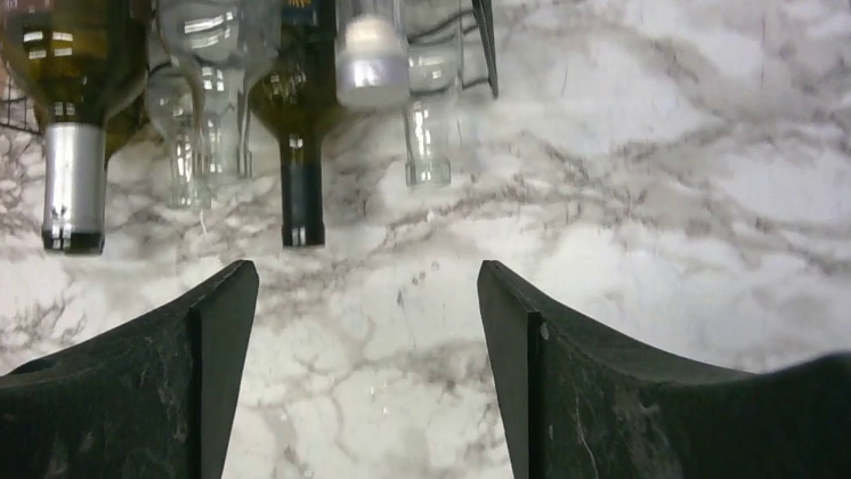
Operator: How far is the bottle at (292,97) in front of your fingers, counting only the gripper's forward direction? Measure in mm. Tell me briefly.
Robot: It's 186 mm.
Operator: Check whether the end effector's approach axis comes within 50 mm of the bottle at (292,97).
Robot: nope
